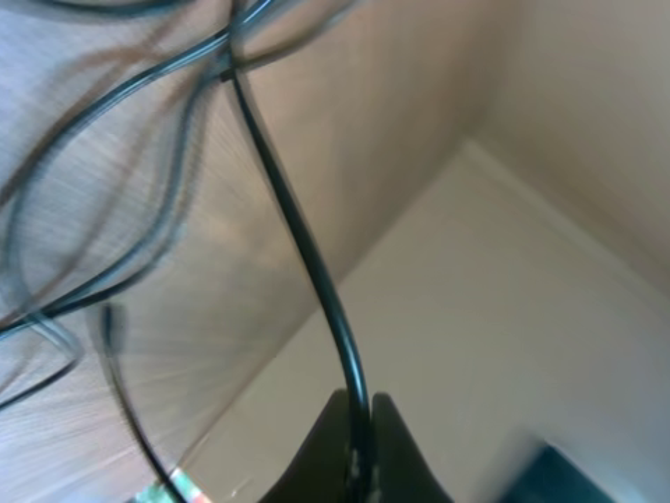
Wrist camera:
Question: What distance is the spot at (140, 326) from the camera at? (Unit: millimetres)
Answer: The camera is 272 mm from the spot at (140, 326).

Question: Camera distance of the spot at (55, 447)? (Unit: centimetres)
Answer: Roughly 29.8 cm.

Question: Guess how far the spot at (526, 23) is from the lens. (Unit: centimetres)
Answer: Looks like 51.3 cm.

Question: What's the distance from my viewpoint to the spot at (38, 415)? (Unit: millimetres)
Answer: It's 248 mm away.

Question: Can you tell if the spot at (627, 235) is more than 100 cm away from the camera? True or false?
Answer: False.

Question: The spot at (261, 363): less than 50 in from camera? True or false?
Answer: True.

